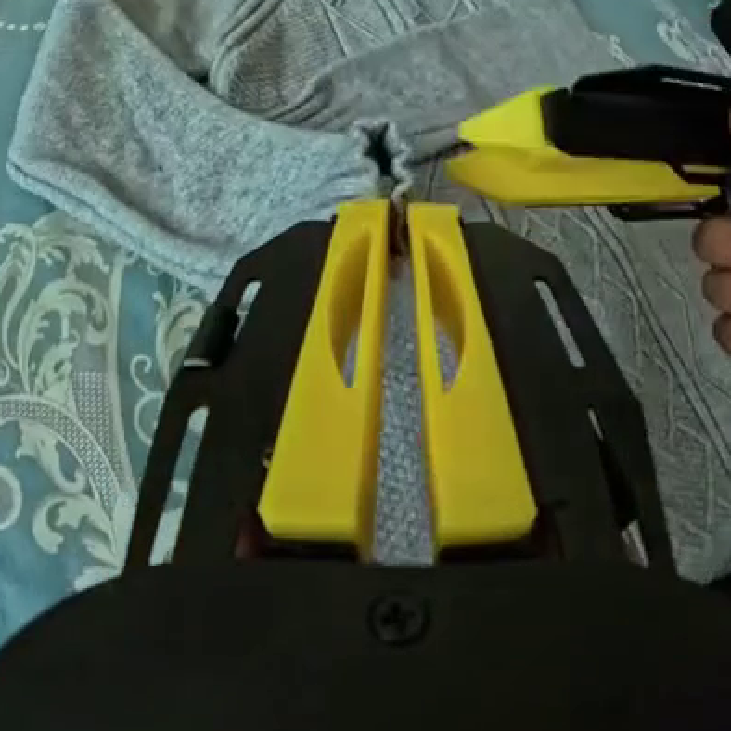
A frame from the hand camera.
[INFO] the point at column 715, row 54 observed depth: 1016 mm
[INFO] larger camera distance the point at column 216, row 655 or the point at column 73, row 249: The point at column 73, row 249
[INFO] the point at column 713, row 442 z-depth: 507 mm
[INFO] the point at column 206, row 655 depth estimate: 54 mm
[INFO] depth to the point at column 153, row 271: 427 mm
[INFO] the point at column 147, row 288 depth estimate: 420 mm
[INFO] the point at column 73, row 249–the point at column 153, row 271 distance: 76 mm
